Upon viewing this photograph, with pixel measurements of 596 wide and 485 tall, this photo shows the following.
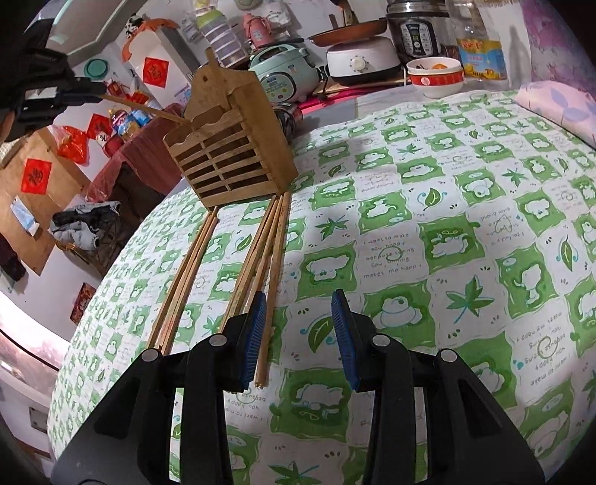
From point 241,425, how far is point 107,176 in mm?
1894

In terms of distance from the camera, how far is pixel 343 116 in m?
0.403

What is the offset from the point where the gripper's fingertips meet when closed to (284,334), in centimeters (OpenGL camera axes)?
(-1.1, -2.7, -1.5)

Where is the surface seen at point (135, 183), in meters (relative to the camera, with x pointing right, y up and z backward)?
(-1.581, 0.534, -1.772)

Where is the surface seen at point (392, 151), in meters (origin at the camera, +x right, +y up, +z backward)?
(0.108, 0.100, -0.235)

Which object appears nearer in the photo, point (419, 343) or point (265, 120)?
point (419, 343)

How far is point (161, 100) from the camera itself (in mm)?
1774

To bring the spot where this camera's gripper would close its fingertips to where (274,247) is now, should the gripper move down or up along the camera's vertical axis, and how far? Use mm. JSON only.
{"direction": "up", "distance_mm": 29}

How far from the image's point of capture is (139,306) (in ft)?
0.784

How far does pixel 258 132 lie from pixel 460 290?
9.19 inches

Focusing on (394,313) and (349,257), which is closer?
(394,313)

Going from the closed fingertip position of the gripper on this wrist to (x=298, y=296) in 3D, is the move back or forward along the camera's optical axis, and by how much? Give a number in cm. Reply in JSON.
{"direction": "forward", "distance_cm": 3.1}

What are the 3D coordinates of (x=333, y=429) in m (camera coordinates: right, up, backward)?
(0.018, -0.099, -0.088)

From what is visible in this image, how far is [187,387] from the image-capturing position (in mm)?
53

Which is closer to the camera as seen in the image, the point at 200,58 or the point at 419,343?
the point at 419,343

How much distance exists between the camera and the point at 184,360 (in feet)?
0.229

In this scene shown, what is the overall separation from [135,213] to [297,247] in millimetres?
2260

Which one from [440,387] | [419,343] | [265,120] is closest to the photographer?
[440,387]

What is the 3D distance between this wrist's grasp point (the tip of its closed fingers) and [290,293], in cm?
3.7

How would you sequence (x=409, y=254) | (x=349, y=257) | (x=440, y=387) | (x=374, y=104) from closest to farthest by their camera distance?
(x=440, y=387) → (x=409, y=254) → (x=349, y=257) → (x=374, y=104)

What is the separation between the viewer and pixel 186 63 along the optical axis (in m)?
1.567

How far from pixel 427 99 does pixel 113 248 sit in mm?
2135

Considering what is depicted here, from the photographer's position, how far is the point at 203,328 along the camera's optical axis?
0.176 m

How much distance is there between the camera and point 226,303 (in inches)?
7.38

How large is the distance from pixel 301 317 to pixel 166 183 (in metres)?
1.769

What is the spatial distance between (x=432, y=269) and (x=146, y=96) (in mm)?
3031

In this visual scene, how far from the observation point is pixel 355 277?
0.493 feet
